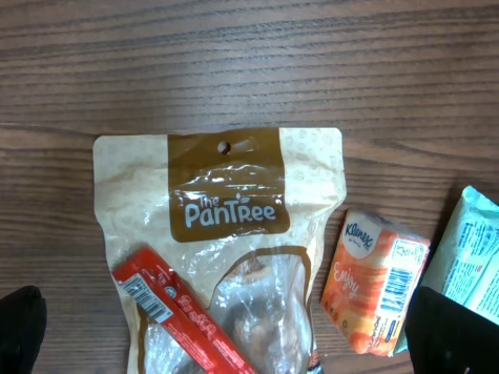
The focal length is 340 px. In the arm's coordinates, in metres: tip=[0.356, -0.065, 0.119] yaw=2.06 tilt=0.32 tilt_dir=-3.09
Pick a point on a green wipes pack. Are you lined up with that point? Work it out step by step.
Green wipes pack: at (496, 251)
Where the gripper would land: (195, 214)
Gap right in the picture ≈ 0.202 m
Gap up in the picture ≈ -0.031 m
Picture right, in the arm's axes = (cos(yaw), sin(yaw)) = (cos(2.06), sin(2.06)) = (-0.470, 0.883)
Picture up, in the arm's axes = (-sin(yaw), cos(yaw)) = (-0.883, -0.470)
Move = gap right × picture right + gap up × picture up = 0.202 × (-0.470, 0.883) + (-0.031) × (-0.883, -0.470) = (-0.068, 0.193) m
Target = tip + move = (0.356, -0.065) + (-0.068, 0.193) = (0.288, 0.128) m
Distance to move = √((-0.068)² + 0.193²) = 0.205 m
Lined up (within 0.02 m)? 0.205 ≥ 0.02, so no
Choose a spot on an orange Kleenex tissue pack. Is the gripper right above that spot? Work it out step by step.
Orange Kleenex tissue pack: at (381, 251)
Where the gripper would land: (195, 214)
Gap right in the picture ≈ 0.102 m
Gap up in the picture ≈ -0.017 m
Picture right, in the arm's axes = (cos(yaw), sin(yaw)) = (cos(2.06), sin(2.06)) = (-0.470, 0.883)
Picture up, in the arm's axes = (-sin(yaw), cos(yaw)) = (-0.883, -0.470)
Move = gap right × picture right + gap up × picture up = 0.102 × (-0.470, 0.883) + (-0.017) × (-0.883, -0.470) = (-0.033, 0.098) m
Target = tip + move = (0.356, -0.065) + (-0.033, 0.098) = (0.323, 0.033) m
Distance to move = √((-0.033)² + 0.098²) = 0.103 m
Lined up (within 0.02 m)? 0.103 ≥ 0.02, so no
